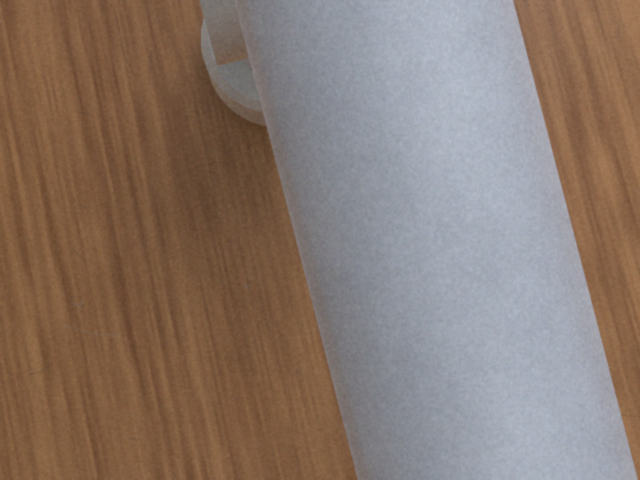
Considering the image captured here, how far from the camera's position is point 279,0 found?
175mm

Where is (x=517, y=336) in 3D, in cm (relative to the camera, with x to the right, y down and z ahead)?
(3.0, 1.5, 16.8)

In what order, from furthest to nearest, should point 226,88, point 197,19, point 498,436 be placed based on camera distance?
point 197,19 > point 226,88 > point 498,436

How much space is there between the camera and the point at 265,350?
0.562 meters

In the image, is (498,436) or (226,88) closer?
(498,436)

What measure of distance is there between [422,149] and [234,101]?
393 mm

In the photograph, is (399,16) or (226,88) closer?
(399,16)

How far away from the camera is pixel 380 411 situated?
175 mm

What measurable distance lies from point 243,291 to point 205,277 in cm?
2.1

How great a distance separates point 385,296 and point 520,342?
21mm

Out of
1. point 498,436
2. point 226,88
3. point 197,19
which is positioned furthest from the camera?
point 197,19

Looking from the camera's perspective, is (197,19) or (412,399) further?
(197,19)

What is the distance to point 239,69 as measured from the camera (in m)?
0.549

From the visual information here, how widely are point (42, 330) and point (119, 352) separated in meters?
0.041

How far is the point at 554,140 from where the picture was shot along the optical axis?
579mm

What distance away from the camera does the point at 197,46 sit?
58.7 cm

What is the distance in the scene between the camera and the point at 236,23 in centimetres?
45.9

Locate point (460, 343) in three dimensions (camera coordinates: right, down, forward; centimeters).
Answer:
(2.1, 1.6, 16.8)

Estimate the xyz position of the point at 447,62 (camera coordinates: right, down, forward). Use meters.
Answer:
(0.019, -0.027, 0.169)

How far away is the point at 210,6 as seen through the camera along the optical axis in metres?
0.454

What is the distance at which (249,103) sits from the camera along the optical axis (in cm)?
54.8

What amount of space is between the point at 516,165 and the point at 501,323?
0.025m

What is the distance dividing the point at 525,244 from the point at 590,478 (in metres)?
0.037
